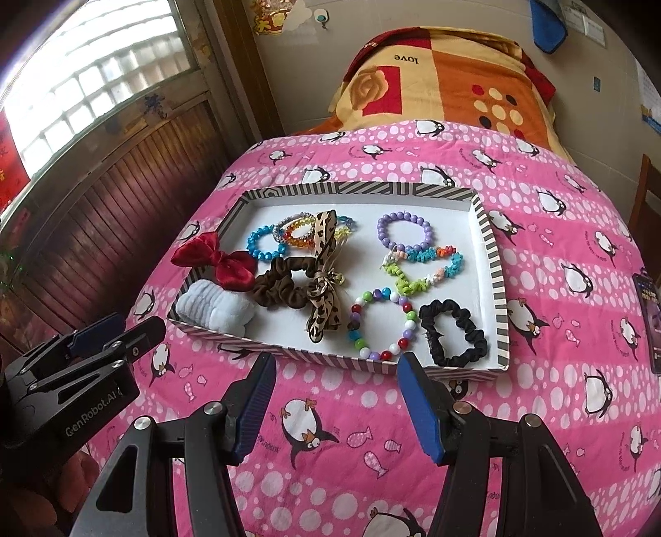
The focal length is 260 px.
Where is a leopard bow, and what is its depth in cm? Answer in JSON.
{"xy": [324, 317], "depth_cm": 20.8}
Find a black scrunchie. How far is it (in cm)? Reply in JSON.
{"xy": [430, 312], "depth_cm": 21.3}
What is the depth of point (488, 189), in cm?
30.2
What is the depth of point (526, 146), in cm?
30.8
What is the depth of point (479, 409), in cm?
16.9
